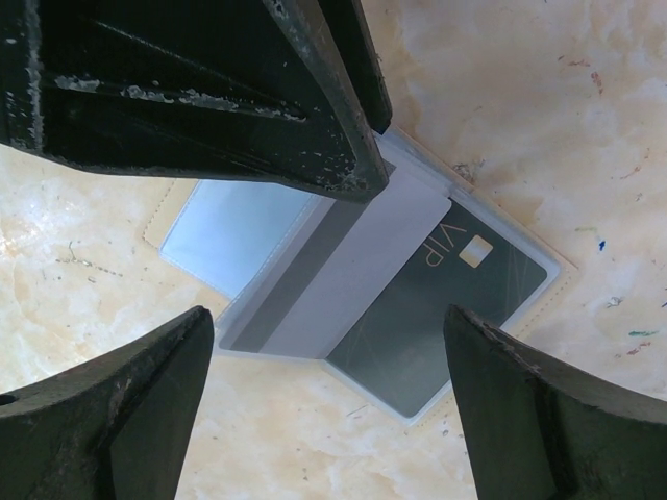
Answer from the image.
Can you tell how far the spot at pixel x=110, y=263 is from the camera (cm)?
20.6 centimetres

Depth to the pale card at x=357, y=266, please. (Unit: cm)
17.3 centimetres

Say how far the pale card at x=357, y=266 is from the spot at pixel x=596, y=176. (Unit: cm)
9.8 centimetres

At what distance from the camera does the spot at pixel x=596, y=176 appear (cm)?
17.0 centimetres

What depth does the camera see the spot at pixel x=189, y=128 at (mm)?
100 millimetres

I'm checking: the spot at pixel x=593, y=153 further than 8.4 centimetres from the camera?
yes

